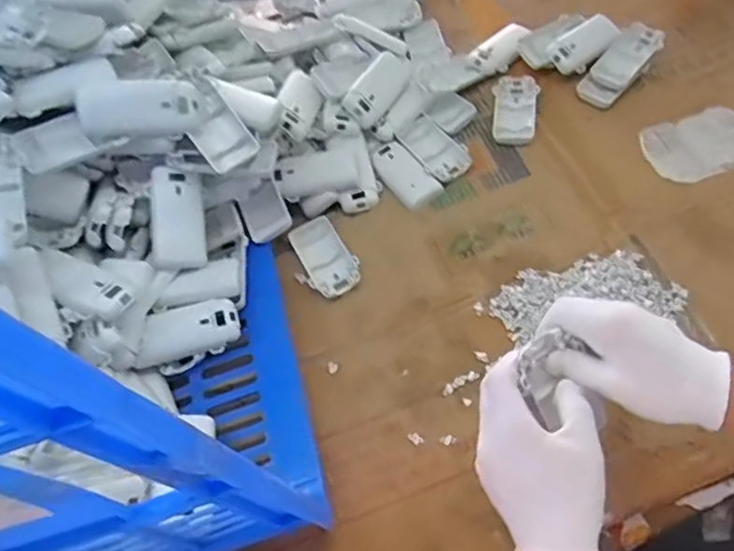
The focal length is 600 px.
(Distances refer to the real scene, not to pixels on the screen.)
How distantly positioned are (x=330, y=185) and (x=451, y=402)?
259mm

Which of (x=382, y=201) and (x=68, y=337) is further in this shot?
(x=382, y=201)

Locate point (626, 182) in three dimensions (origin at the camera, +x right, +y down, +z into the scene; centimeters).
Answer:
(26.8, -9.6, 59.4)

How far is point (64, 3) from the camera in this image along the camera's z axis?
1.893ft

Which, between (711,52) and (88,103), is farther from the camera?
(711,52)

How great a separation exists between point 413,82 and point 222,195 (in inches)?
9.81

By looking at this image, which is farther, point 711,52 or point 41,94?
point 711,52

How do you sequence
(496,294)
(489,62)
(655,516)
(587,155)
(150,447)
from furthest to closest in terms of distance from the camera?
(489,62) → (587,155) → (496,294) → (655,516) → (150,447)

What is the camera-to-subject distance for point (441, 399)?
0.530 meters

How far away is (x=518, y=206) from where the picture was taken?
60.1 cm

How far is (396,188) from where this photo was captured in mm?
644

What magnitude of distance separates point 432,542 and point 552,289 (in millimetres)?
246

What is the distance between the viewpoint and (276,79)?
680 mm

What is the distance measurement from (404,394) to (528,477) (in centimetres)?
18.6

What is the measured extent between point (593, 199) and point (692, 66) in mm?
220

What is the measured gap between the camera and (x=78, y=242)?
562mm

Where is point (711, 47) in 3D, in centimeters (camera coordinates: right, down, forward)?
(39.2, -26.0, 64.8)

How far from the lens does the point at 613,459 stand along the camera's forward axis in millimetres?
471

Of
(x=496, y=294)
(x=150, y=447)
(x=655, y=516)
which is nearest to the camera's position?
(x=150, y=447)

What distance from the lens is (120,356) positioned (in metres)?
0.530

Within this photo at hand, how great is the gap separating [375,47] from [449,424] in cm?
45.4

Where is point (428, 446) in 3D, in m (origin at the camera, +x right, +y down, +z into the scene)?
(0.053, 0.147, 0.511)

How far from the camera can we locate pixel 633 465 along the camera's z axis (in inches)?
18.37
